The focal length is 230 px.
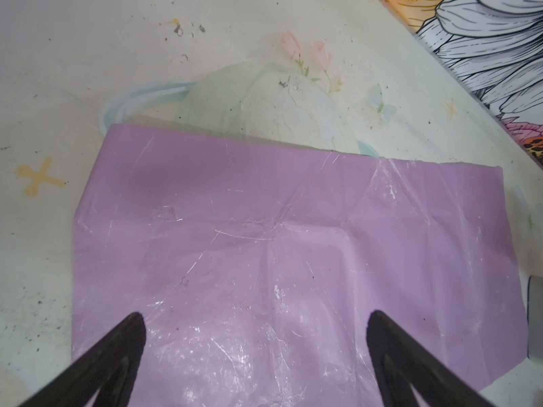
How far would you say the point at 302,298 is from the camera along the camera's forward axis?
20.4 cm

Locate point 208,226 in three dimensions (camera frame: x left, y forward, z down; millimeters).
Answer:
(49, 172, 16)

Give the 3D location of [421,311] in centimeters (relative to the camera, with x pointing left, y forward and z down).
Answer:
(-16.8, 27.2, 11.4)

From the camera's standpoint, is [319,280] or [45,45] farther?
[319,280]

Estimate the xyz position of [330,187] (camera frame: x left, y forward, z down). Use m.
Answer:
(-0.057, 0.229, -0.015)

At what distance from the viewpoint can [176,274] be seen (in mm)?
160

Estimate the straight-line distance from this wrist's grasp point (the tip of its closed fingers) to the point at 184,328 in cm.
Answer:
9.1

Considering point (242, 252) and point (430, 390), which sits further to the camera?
point (242, 252)

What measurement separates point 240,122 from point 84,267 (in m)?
0.146

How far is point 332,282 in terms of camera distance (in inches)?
8.65

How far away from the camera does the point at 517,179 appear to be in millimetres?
415

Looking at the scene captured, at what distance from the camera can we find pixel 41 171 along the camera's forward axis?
0.129m

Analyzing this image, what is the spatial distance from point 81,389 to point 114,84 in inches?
6.49

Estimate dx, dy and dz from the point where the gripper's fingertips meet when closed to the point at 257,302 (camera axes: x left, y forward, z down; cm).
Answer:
(0.5, 9.0, 2.6)

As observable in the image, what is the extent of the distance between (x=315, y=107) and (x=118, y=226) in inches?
7.76

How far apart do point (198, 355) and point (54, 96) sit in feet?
0.615

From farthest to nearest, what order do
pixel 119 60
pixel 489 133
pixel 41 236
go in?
pixel 489 133
pixel 119 60
pixel 41 236

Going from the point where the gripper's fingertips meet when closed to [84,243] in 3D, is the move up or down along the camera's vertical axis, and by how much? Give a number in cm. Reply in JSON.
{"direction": "up", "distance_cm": 2.5}

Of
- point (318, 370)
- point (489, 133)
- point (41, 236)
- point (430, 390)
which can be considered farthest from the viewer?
point (489, 133)

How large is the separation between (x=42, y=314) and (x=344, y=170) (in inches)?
9.97

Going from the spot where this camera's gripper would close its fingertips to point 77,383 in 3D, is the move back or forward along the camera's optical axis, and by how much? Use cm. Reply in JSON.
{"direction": "back", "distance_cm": 3.5}

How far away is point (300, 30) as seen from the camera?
0.231 m

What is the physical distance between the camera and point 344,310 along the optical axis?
0.733 ft

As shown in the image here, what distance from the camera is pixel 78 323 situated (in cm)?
13.3

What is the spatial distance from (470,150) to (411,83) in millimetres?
143

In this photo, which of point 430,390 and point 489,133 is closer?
point 430,390

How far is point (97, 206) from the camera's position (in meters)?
0.141
